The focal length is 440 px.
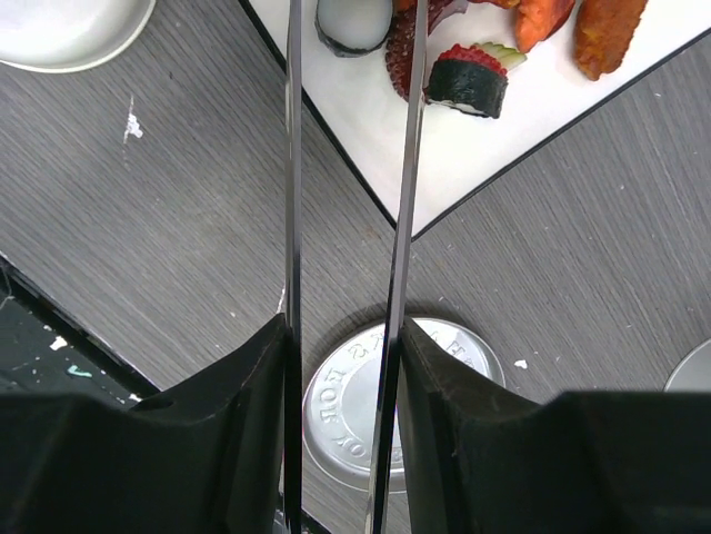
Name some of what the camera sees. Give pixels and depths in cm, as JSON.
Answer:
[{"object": "lunch box", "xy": [361, 394], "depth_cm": 29.0}, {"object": "black-and-white roll", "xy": [467, 81], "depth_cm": 18.2}]

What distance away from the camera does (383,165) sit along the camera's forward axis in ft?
0.731

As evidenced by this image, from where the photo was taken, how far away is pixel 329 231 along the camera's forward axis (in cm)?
25.0

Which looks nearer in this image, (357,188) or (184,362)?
(357,188)

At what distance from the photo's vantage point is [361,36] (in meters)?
0.195

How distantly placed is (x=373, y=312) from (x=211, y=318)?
9.8 centimetres

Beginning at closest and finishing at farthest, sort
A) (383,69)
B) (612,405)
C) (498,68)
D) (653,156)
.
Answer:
(612,405)
(498,68)
(383,69)
(653,156)

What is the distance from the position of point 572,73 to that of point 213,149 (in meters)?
0.191

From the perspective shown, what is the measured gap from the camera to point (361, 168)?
221mm

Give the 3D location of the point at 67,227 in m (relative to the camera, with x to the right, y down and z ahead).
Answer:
(-0.148, -0.023, 0.227)

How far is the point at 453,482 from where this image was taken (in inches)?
2.48

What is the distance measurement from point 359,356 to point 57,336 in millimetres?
176

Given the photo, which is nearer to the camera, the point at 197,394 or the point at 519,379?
the point at 197,394

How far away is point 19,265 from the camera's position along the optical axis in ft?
0.754

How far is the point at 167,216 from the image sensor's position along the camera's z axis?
0.765 feet

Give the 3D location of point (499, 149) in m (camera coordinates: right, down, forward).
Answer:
(0.080, -0.065, 0.231)

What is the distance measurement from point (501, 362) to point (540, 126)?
0.512 ft

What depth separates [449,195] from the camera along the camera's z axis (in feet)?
0.758
